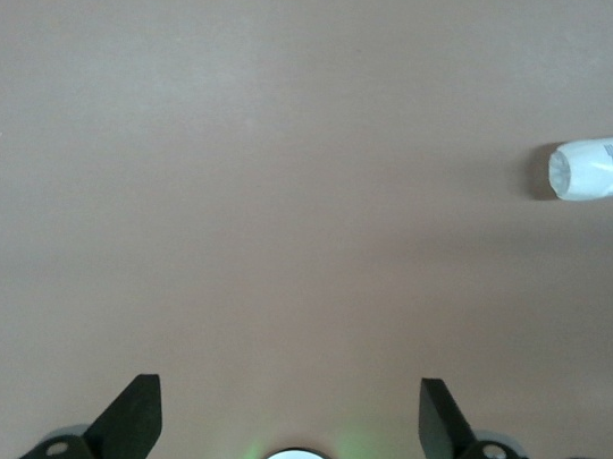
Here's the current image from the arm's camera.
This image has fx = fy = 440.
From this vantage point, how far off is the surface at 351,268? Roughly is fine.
25 in

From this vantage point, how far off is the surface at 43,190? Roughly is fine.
25 in

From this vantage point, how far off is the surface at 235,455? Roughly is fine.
29 in

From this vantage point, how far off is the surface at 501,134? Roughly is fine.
23 in

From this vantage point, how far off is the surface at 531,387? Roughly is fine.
26 in

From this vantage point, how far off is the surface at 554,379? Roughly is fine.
26 in

